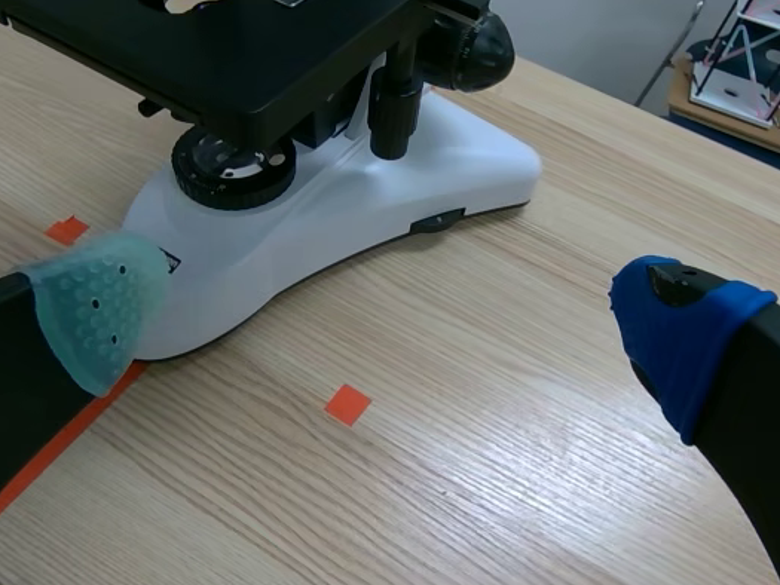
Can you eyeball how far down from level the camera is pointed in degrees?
55
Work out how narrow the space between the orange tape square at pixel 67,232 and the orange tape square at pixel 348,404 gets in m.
0.197
